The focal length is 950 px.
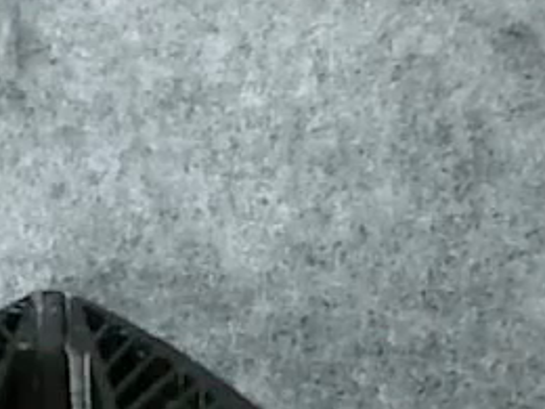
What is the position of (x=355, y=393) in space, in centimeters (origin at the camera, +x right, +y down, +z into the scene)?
(1.2, 2.8, 14.7)

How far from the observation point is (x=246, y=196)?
0.464 feet

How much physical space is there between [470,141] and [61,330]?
0.225 ft

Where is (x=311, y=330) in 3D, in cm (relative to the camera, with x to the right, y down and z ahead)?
(0.6, 1.9, 14.6)

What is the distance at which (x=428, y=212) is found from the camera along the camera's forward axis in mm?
149

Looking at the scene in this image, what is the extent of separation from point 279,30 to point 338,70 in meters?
0.010

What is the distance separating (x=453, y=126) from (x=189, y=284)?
4.6cm

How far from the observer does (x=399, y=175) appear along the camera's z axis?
0.484 feet

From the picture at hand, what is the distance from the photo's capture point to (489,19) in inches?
5.88

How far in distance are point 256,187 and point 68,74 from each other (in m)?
0.033

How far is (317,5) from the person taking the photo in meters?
0.144

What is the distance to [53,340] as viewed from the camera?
0.382ft

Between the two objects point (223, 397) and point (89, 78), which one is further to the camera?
point (89, 78)

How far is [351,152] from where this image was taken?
14.5 cm

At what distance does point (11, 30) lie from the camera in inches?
5.40

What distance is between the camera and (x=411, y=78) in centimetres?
14.8

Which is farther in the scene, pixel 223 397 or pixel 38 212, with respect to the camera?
pixel 38 212

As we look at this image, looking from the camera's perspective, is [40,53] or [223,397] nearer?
[223,397]

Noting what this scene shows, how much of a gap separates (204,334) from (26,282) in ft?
0.090

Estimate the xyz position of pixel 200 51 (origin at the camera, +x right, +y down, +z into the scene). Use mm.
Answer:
(-10, -23, 140)

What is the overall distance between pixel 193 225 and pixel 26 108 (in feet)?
0.100
